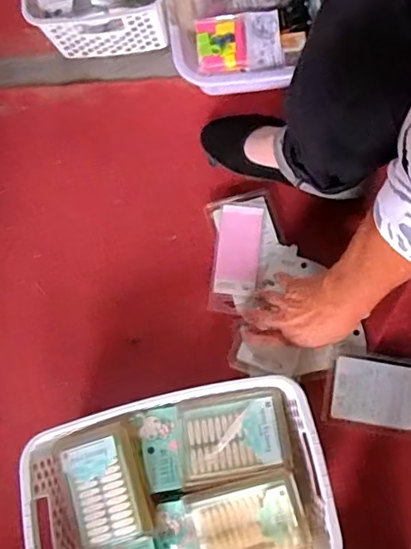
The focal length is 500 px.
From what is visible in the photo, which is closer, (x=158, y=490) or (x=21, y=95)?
(x=158, y=490)

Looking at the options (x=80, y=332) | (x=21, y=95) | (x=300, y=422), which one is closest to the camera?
(x=300, y=422)

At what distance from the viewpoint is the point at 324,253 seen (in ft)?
2.049

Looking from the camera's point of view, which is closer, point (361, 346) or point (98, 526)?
point (98, 526)

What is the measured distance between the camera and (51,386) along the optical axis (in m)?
0.638

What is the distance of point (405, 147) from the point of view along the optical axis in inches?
12.22

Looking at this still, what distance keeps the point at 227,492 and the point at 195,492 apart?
3.5 cm

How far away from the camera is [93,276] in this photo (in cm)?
66.6

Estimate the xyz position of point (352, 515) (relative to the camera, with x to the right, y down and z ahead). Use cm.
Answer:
(16.5, 27.0, 55.9)

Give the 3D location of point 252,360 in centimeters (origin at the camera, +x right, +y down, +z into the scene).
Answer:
(5.7, 10.2, 59.5)

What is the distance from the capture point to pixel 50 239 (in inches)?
27.07

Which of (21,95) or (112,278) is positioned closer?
(112,278)

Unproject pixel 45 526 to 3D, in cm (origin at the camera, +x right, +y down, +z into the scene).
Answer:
(-16.2, 25.5, 52.7)

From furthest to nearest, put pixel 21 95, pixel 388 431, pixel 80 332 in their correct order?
pixel 21 95 → pixel 80 332 → pixel 388 431

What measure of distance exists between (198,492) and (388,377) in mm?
252

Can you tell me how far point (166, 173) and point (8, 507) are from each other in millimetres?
453

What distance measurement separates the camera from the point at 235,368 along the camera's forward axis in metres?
0.612

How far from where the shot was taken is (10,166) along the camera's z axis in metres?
0.717

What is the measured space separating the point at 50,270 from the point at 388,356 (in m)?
0.445

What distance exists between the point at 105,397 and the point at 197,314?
0.151 m

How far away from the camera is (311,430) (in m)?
0.516

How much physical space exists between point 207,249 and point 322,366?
208 millimetres

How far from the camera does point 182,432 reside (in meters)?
0.557
